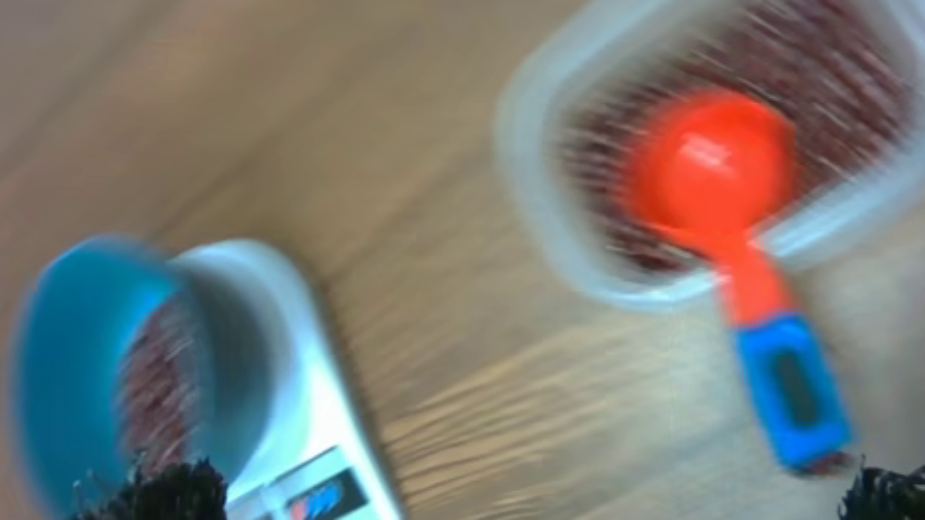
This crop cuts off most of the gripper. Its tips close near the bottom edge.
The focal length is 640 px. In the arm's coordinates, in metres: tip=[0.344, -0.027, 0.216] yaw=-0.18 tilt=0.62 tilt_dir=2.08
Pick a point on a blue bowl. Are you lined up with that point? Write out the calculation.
Blue bowl: at (111, 280)
Where the gripper would land, going straight down: (736, 355)
Error right in the picture: about -0.356 m
Error up in the picture: about 0.034 m
Picture right, in the arm's axes = (cos(yaw), sin(yaw)) = (cos(-0.18), sin(-0.18)) = (0.984, -0.179)
Picture up, in the arm's axes = (-sin(yaw), cos(yaw)) = (0.179, 0.984)
Move = error right * picture right + error up * picture up = -0.356 * (0.984, -0.179) + 0.034 * (0.179, 0.984) = (-0.344, 0.097) m
Goal = tip + move = (0.344, -0.027) + (-0.344, 0.097) = (0.000, 0.070) m
Distance to move = sqrt((-0.344)^2 + 0.097^2) = 0.357 m
Lined up (within 0.02 m)? 0.357 >= 0.02, so no
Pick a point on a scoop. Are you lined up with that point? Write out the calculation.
Scoop: at (711, 158)
Where the gripper would land, going straight down: (736, 355)
Error right in the picture: about -0.004 m
Error up in the picture: about 0.085 m
Picture right, in the arm's axes = (cos(yaw), sin(yaw)) = (cos(-0.18), sin(-0.18)) = (0.984, -0.179)
Picture up, in the arm's axes = (-sin(yaw), cos(yaw)) = (0.179, 0.984)
Move = error right * picture right + error up * picture up = -0.004 * (0.984, -0.179) + 0.085 * (0.179, 0.984) = (0.011, 0.084) m
Goal = tip + move = (0.344, -0.027) + (0.011, 0.084) = (0.355, 0.057) m
Distance to move = sqrt(0.011^2 + 0.084^2) = 0.085 m
Lined up (within 0.02 m)? 0.085 >= 0.02, so no
